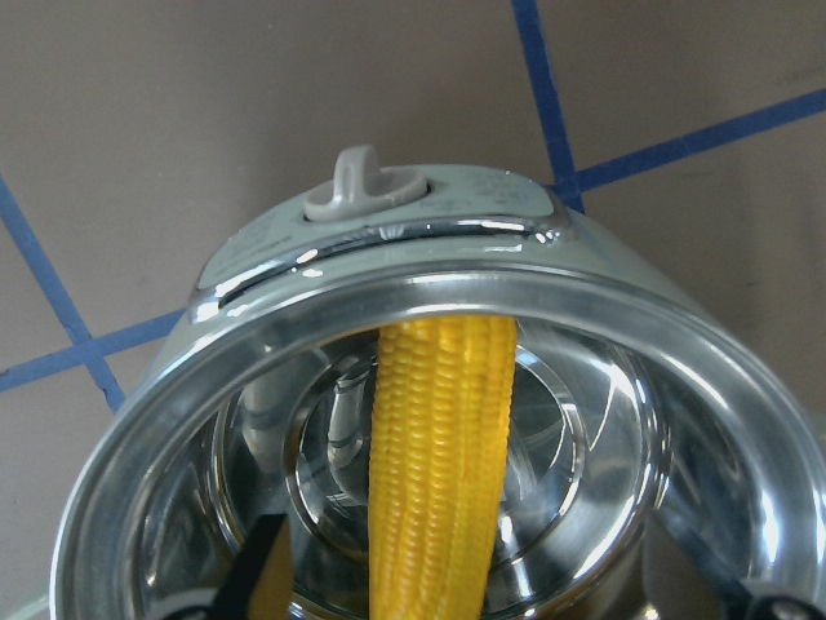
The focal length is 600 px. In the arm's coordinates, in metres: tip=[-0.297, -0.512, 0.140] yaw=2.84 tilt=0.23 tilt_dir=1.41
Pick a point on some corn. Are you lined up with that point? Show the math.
Corn: at (445, 367)
Spot straight below the gripper: (447, 432)
Offset right in the image ≈ 0.000 m
Offset up in the image ≈ 0.025 m
Image right, in the arm's axes = (cos(yaw), sin(yaw)) = (cos(2.84), sin(2.84)) = (-0.955, 0.297)
Image up, in the arm's axes = (-sin(yaw), cos(yaw)) = (-0.297, -0.955)
Move = offset right * image right + offset up * image up = 0.000 * (-0.955, 0.297) + 0.025 * (-0.297, -0.955) = (-0.007, -0.024) m
Goal = tip + move = (-0.297, -0.512) + (-0.007, -0.024) = (-0.304, -0.536) m
Length of the move = sqrt((-0.007)^2 + (-0.024)^2) = 0.025 m
Lined up (within 0.02 m)? 0.025 >= 0.02, so no
